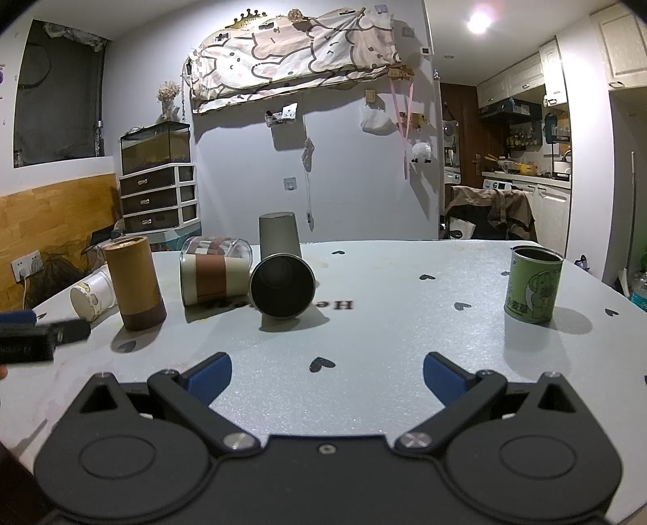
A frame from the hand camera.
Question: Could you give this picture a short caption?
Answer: Cups on a heart-patterned tabletop

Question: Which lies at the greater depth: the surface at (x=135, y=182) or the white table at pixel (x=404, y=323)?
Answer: surface at (x=135, y=182)

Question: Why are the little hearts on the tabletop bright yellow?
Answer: The little hearts on the tabletop are actually dark grey or black, not yellow.

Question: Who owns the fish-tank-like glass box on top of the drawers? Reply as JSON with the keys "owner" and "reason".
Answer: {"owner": null, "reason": "The photo doesn't show who it belongs to."}

